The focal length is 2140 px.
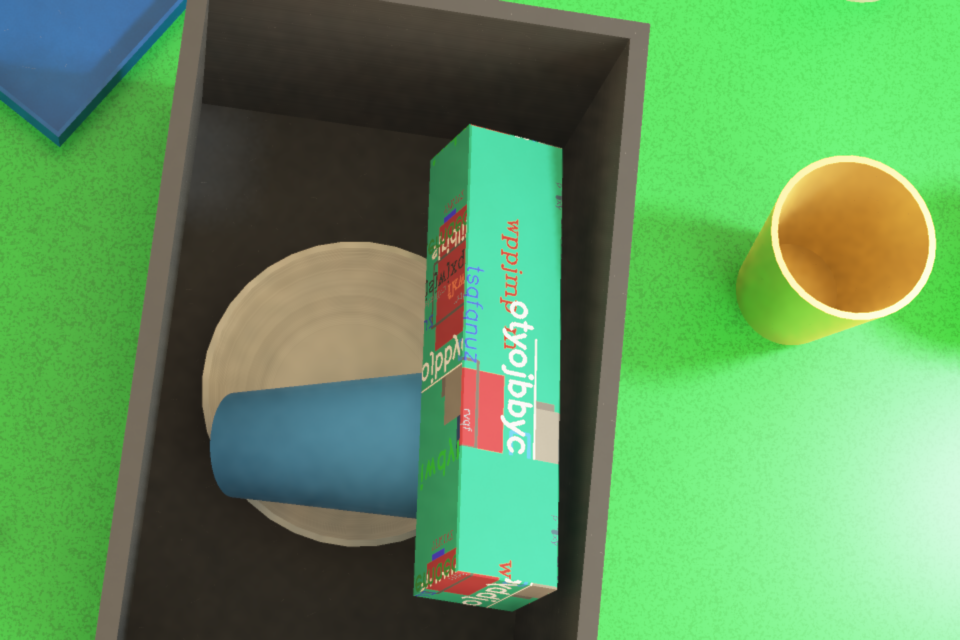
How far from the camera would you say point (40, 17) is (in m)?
1.069

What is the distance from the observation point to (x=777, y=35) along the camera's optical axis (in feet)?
3.709

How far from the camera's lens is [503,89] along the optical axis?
101.0 cm

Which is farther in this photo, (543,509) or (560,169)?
(560,169)

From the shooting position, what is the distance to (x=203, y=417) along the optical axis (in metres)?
1.035

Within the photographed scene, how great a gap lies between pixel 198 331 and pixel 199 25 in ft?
0.629

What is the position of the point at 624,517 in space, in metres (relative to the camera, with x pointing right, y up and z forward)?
(0.071, -0.098, 1.058)

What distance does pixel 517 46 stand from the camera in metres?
0.955

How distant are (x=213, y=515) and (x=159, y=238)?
192 mm

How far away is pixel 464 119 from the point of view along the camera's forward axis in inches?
41.56

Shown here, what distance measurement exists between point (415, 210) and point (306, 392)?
15.2 cm

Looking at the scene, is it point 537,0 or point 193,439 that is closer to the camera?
point 193,439

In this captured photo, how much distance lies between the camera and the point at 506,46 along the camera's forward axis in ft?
3.138

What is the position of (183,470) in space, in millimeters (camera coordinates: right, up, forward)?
(-143, -72, 1028)

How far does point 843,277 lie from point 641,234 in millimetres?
105

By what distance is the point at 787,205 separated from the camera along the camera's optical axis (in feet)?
3.394

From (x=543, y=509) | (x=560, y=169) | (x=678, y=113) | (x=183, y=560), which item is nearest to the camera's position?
(x=543, y=509)
